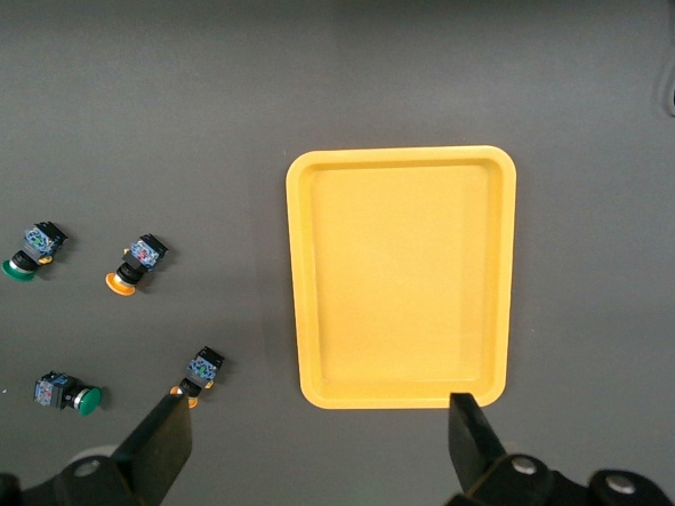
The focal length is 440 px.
From the camera's viewpoint, the closer of the surface at (x=300, y=312) and the surface at (x=351, y=489) is the surface at (x=300, y=312).
The direct distance between the surface at (x=265, y=447) and the surface at (x=647, y=441) works out to 53.4 centimeters.
From where the picture was taken, the yellow tray at (x=402, y=276) is about 56.4 centimeters away.
Going straight from the yellow tray at (x=402, y=276) to the surface at (x=351, y=489) covers 33.5 centimeters.
The distance between the lens and the surface at (x=177, y=176) is 55.3 centimeters.
